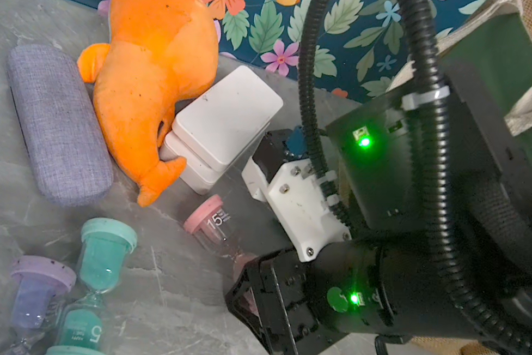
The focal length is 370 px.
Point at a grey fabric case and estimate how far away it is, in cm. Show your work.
Pixel: (71, 163)
Edges: (22, 134), (94, 113)
Span in the image = √((94 − 22)² + (134 − 113)²) = 75 px
Real span ≈ 5.9 cm
Depth = focal length × real span ÷ span in the image = 370 × 5.9 ÷ 75 = 29.1 cm
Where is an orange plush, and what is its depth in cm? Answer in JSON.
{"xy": [155, 67], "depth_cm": 33.9}
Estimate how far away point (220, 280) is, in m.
0.339
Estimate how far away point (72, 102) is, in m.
0.316
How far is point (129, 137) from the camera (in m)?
0.324
